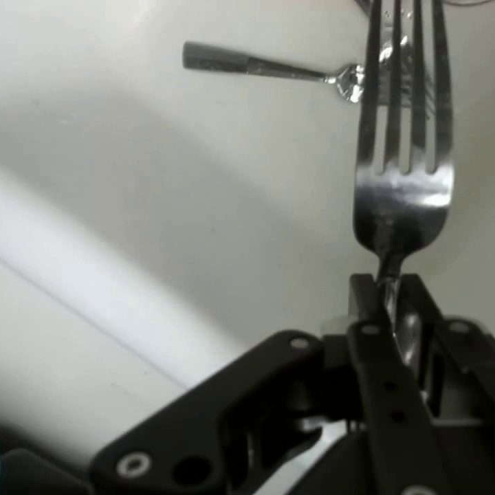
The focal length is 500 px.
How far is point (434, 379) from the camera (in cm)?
13.2
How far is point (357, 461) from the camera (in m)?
0.085
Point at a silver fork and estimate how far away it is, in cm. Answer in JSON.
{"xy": [404, 177], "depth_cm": 15.1}
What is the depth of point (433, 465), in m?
0.075
